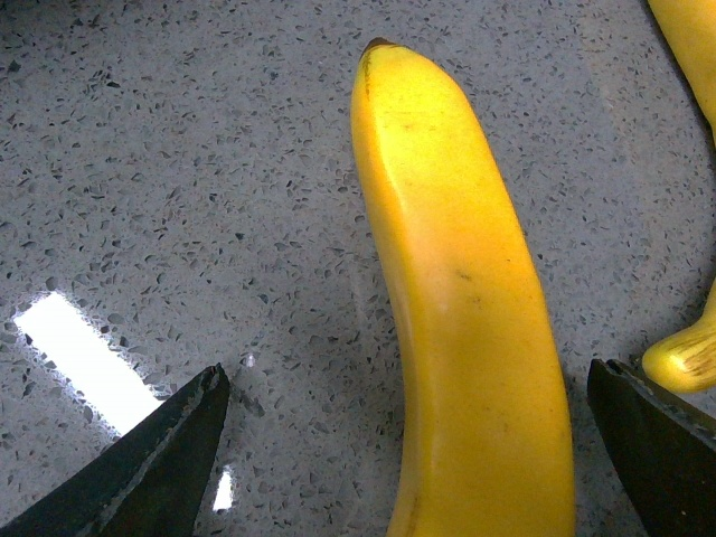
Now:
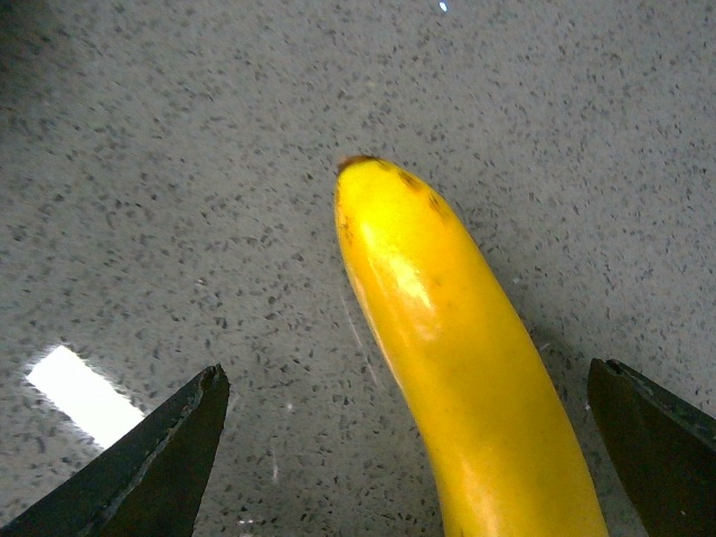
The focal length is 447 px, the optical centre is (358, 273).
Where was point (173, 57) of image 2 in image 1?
out of view
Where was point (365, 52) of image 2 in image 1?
out of view
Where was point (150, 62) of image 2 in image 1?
out of view
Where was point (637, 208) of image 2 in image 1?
out of view
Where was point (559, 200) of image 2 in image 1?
out of view
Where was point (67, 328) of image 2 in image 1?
out of view
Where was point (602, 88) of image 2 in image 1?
out of view
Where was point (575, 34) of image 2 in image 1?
out of view
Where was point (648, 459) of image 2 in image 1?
on the gripper
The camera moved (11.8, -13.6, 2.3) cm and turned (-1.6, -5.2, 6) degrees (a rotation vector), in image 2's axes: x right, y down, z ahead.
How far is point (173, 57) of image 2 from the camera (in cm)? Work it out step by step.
Match in image 1: out of view, so can't triangulate
Estimated depth ≈ 16.0 cm
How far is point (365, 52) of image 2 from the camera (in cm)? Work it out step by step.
Match in image 1: out of view, so can't triangulate
Estimated depth ≈ 16.8 cm
